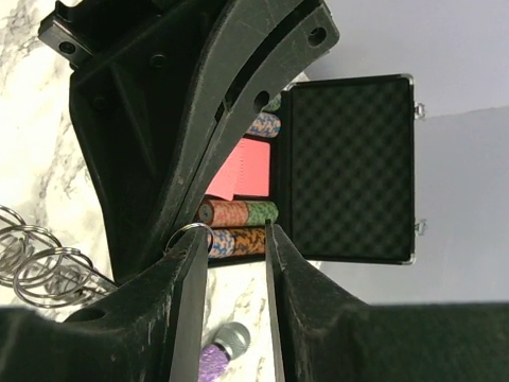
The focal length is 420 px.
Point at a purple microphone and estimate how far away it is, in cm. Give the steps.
Pixel: (233, 337)
Edges: (207, 346), (226, 366)
Apparent span = √((226 - 207)² + (366 - 346)²) = 28 px
Actual span ≈ 3.8 cm
Depth = focal length · actual span / apparent span = 420 · 3.8 / 28 = 57.0 cm
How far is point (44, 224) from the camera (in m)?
0.455
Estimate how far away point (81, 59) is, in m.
0.163
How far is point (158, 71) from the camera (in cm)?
15.7
